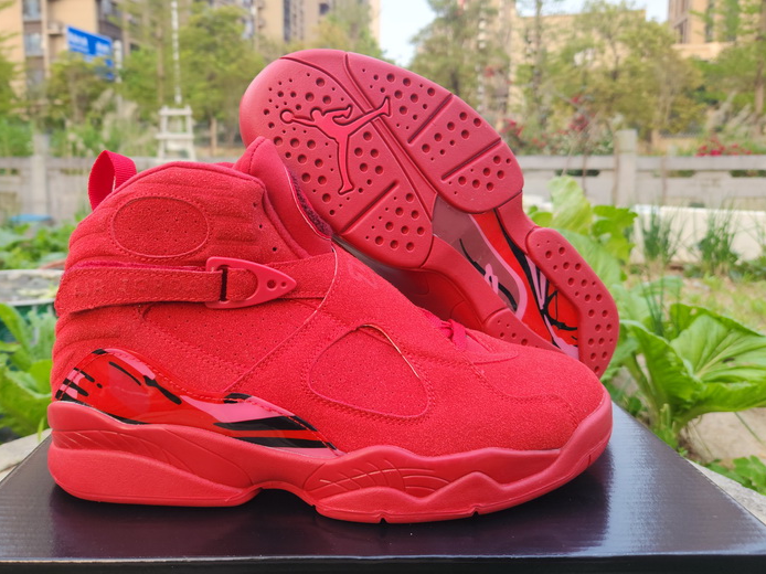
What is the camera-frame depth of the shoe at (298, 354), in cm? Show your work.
Opposite edges: (52, 360), (612, 405)
Actual size parallel to the image plane ~ 29.2 cm
Apparent size = sqrt((612 - 52)**2 + (405 - 360)**2) = 562 px
Focal length ~ 590 px
Depth = focal length * actual size / apparent size = 590 * 29.2 / 562 = 30.7 cm
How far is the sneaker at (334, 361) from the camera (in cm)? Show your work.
Opposite edges: (54, 358), (610, 400)
Actual size parallel to the image plane ~ 29.0 cm
Apparent size = sqrt((610 - 54)**2 + (400 - 358)**2) = 558 px
Depth = focal length * actual size / apparent size = 590 * 29.0 / 558 = 30.7 cm
